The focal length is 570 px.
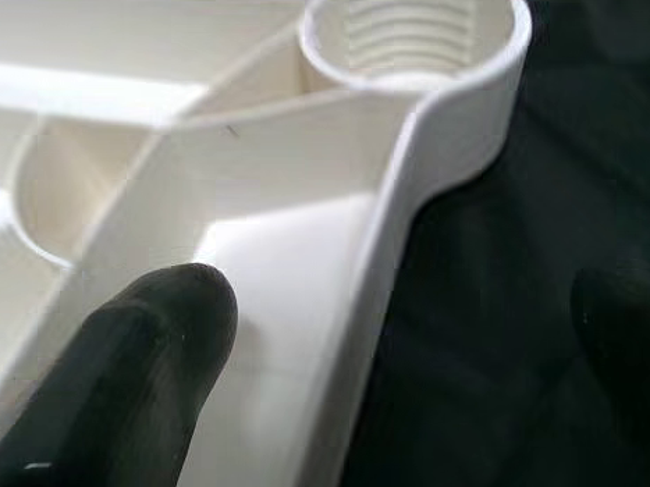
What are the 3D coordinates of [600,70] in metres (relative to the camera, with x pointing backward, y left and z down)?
(-0.203, -0.102, -0.064)

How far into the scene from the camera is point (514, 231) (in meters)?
0.16

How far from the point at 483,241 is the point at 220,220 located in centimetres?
7.4

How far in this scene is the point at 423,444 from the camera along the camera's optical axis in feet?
0.41

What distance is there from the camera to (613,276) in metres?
0.09

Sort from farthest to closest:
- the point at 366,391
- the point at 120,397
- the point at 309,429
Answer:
the point at 366,391, the point at 309,429, the point at 120,397

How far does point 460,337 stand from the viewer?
0.463 feet

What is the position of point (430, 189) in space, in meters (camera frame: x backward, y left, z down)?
(-0.149, -0.028, -0.014)

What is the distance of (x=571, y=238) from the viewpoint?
156mm

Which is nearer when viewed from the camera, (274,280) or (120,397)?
(120,397)

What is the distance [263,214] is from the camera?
0.15 m

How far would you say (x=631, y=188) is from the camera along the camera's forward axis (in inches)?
6.50

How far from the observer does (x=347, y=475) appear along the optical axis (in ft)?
0.40

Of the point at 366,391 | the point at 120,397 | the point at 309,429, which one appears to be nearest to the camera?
the point at 120,397

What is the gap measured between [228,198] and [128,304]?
0.270 feet

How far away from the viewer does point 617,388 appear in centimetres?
7.9

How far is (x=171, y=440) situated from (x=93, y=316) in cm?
1.9

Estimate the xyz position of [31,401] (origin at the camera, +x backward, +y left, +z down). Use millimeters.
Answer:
(-62, 32, 17)

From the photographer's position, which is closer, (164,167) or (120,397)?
(120,397)

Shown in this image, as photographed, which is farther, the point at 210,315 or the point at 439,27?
the point at 439,27

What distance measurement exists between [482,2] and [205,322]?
5.23 inches

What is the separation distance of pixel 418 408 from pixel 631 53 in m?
0.17

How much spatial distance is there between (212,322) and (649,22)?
0.737 feet
